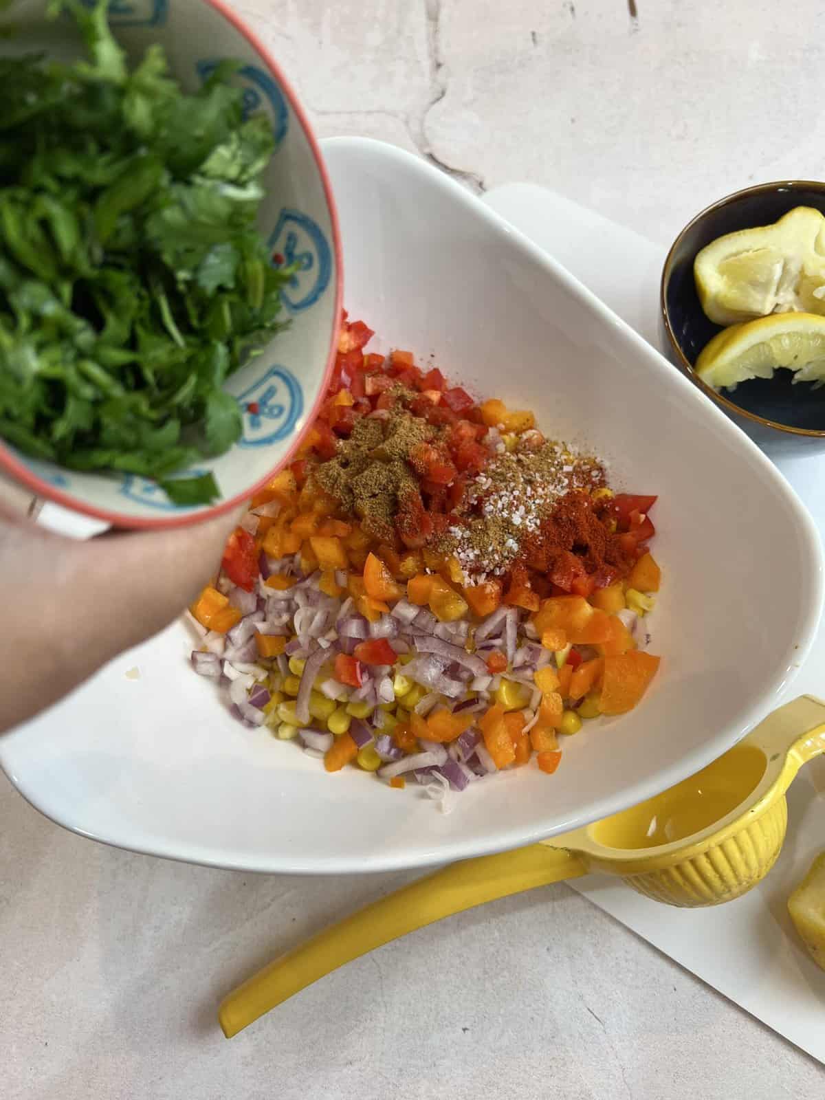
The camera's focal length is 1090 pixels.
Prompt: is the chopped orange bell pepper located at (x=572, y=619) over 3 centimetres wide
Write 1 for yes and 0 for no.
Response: 0

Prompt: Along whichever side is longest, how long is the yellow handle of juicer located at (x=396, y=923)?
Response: 14.8 centimetres

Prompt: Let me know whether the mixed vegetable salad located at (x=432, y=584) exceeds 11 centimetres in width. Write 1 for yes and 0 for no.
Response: 1

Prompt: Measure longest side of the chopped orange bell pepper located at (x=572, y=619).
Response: 2.5 centimetres

